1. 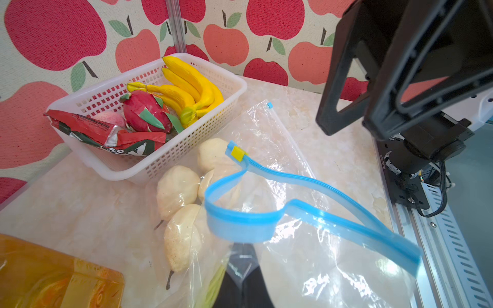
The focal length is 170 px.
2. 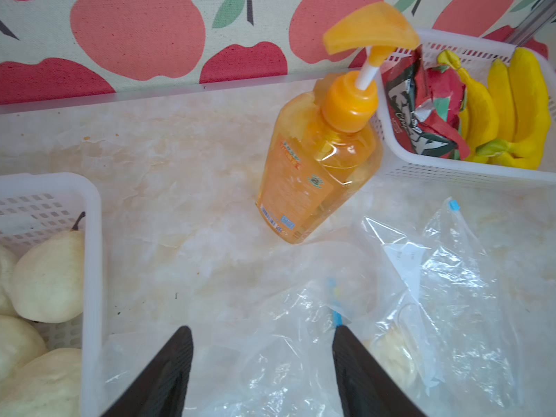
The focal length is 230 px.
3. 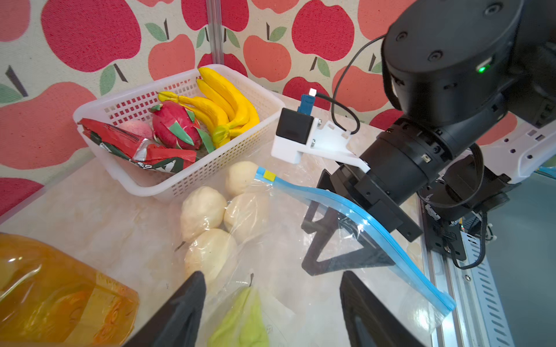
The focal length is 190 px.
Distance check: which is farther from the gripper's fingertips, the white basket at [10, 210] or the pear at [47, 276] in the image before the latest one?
The white basket
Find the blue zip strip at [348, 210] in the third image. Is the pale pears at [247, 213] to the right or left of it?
Left
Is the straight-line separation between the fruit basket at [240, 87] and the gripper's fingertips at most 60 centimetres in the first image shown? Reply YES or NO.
YES
